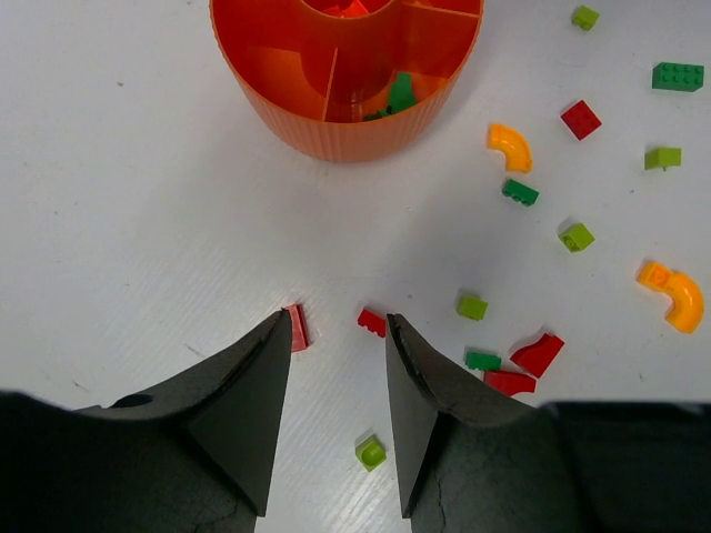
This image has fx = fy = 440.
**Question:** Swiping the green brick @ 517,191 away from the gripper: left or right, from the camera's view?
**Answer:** right

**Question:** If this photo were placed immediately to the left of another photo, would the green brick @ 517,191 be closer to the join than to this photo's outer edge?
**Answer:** yes

